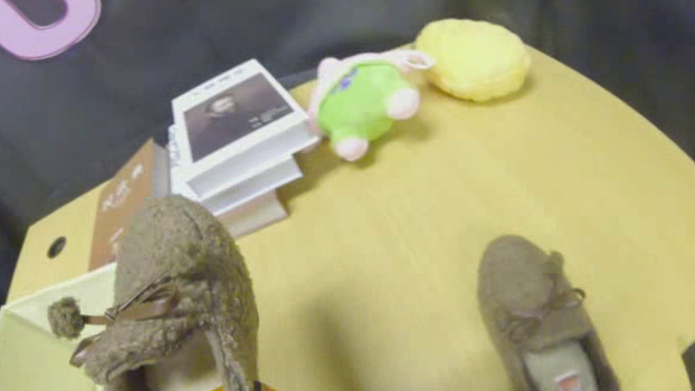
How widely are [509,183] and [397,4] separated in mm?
552

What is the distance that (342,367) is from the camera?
345mm

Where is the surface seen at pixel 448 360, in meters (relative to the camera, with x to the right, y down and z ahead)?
(0.103, 0.169, 0.327)

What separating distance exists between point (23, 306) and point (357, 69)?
1.677 feet

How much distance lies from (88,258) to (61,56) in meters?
0.536

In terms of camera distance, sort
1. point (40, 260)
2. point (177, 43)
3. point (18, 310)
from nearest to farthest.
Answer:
1. point (18, 310)
2. point (40, 260)
3. point (177, 43)

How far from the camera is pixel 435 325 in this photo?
354 mm

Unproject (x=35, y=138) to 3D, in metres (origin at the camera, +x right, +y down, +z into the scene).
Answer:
(-0.744, -0.193, 0.724)

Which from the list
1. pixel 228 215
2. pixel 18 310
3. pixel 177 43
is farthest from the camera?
pixel 177 43

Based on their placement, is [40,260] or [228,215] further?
[40,260]

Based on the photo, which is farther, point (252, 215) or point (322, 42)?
point (322, 42)

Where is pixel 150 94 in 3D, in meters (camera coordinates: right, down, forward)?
(-0.428, -0.278, 0.778)

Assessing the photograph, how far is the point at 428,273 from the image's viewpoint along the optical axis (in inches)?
15.43

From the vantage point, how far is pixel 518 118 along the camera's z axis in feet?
1.645

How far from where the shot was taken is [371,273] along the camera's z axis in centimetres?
40.6

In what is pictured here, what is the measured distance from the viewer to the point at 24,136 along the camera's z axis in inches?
27.83

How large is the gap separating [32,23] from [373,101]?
2.475ft

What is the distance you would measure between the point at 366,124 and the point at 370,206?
11.7 centimetres

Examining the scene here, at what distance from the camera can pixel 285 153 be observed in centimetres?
45.3

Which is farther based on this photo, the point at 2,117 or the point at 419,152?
the point at 2,117

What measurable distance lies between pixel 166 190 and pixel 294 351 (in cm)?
31.9

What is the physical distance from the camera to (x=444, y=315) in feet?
1.177

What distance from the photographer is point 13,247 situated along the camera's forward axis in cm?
72.0
